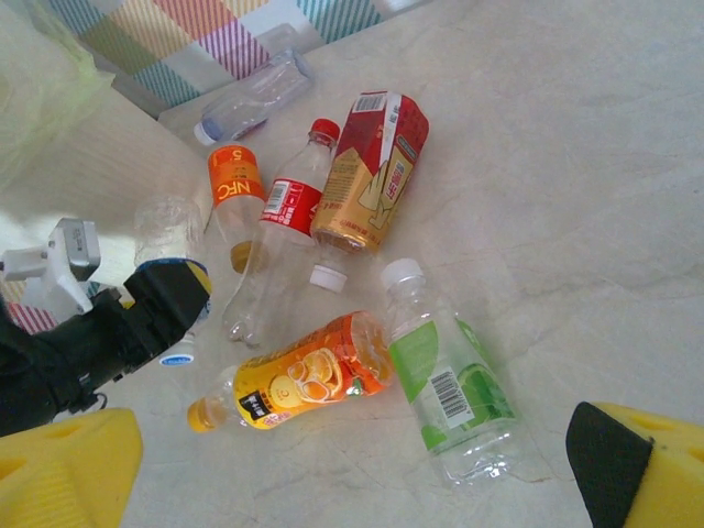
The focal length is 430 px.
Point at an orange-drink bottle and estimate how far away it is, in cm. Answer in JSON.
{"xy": [338, 363], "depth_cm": 31.3}
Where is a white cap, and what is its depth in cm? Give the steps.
Location: (323, 277)
Edges: (313, 273), (344, 284)
Size in pixels = √((344 - 313)² + (284 - 273)²) = 33 px
Actual size ≈ 2.9 cm
Distance = focal length · actual size / size in pixels = 430 · 2.9 / 33 = 37.8 cm
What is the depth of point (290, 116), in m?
0.555
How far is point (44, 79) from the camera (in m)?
0.388
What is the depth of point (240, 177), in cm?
48.3
